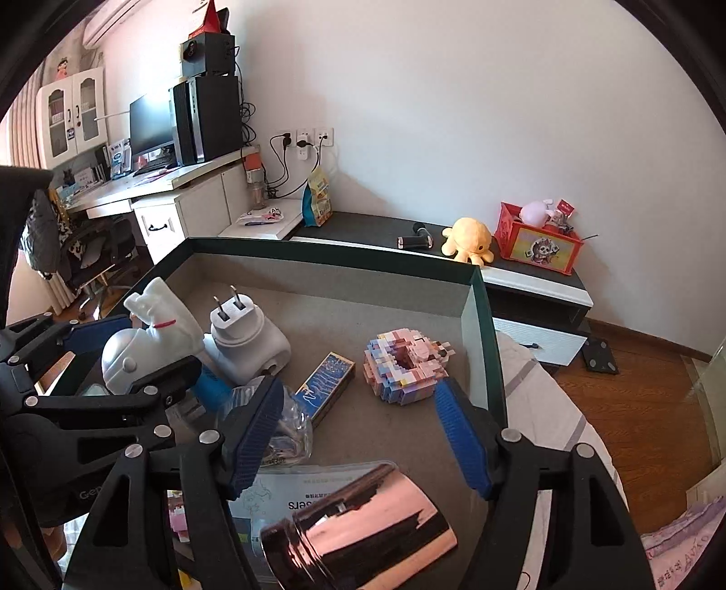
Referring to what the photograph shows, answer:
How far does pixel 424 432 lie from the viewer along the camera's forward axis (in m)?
0.159

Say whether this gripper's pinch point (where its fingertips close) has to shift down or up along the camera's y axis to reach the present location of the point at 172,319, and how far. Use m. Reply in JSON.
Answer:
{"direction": "up", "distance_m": 0.032}

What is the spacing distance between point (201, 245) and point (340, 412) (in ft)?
0.690

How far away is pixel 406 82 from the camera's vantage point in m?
0.790

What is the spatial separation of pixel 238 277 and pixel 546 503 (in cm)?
31.7

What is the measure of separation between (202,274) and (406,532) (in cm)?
28.9

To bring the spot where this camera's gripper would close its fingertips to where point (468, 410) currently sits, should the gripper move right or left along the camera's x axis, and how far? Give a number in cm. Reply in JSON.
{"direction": "right", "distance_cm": 3.6}

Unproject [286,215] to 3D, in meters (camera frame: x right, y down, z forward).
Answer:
(-0.287, -0.389, 1.068)

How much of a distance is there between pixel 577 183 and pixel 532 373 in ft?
3.867

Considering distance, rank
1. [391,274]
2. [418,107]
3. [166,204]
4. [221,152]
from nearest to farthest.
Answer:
1. [391,274]
2. [166,204]
3. [418,107]
4. [221,152]

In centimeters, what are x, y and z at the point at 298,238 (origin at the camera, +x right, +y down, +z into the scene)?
(-22.2, -27.1, 101.6)

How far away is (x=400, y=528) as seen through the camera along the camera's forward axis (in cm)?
6.4

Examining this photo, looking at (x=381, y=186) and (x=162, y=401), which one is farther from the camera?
(x=381, y=186)

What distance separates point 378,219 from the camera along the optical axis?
1.150 m

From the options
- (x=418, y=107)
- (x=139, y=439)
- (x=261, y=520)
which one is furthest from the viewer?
(x=418, y=107)

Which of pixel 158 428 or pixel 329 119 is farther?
pixel 329 119

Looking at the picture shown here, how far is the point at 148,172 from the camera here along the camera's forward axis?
99.6 centimetres

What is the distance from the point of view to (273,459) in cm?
11.3

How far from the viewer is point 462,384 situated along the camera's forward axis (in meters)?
0.183

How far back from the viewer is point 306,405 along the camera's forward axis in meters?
0.159

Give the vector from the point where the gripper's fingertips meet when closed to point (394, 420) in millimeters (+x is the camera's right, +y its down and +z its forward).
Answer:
(22, 33, 37)

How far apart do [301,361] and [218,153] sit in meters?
1.101

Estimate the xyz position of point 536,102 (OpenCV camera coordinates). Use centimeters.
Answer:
(69.3, -80.8, 68.3)

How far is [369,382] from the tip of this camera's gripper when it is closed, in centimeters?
5.1

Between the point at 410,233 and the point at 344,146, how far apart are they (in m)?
0.464

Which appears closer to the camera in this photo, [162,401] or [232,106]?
[162,401]

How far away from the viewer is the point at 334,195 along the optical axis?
117.6 centimetres
